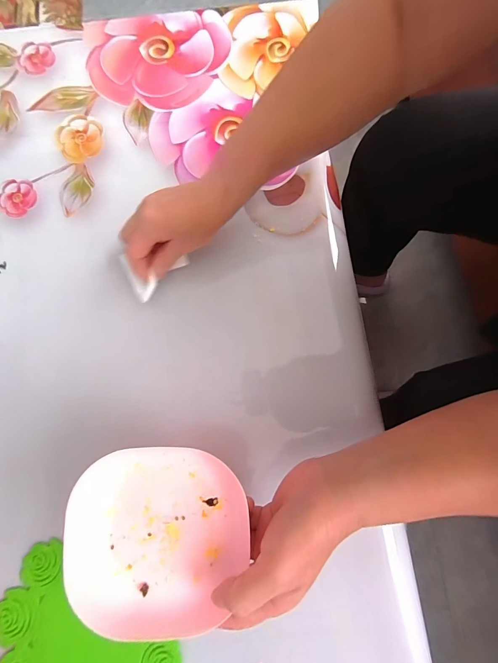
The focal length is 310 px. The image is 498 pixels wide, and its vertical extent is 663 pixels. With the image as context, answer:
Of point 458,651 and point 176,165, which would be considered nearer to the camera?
point 176,165

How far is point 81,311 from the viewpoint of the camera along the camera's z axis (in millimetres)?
364

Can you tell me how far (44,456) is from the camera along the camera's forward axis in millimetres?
331

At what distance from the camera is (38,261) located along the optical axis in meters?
0.370

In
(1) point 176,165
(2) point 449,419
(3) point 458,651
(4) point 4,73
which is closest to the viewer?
(2) point 449,419

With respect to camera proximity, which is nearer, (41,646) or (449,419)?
(449,419)

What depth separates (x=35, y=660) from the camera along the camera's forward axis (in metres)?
0.286

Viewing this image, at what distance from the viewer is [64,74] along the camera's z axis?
429 millimetres

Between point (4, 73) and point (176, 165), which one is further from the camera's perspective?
point (4, 73)

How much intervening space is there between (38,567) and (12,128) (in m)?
0.520

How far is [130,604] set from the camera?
0.226 m

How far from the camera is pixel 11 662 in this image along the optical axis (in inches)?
11.24

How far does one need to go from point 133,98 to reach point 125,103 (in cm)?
1.4

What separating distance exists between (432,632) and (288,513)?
69.7 centimetres

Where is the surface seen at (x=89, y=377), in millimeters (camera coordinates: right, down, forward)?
(-186, 54, 362)

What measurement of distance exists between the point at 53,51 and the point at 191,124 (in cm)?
23.9

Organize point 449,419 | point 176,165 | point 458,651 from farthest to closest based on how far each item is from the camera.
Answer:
1. point 458,651
2. point 176,165
3. point 449,419

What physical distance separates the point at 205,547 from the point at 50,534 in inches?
7.07

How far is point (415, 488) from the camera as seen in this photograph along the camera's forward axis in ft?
0.715

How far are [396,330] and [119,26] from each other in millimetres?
766

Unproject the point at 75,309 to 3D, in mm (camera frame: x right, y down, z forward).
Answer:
(-203, -26, 362)

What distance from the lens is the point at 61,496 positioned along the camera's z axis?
31.7 cm

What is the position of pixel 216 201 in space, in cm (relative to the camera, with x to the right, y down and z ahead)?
(-3.1, -12.5, 29.8)
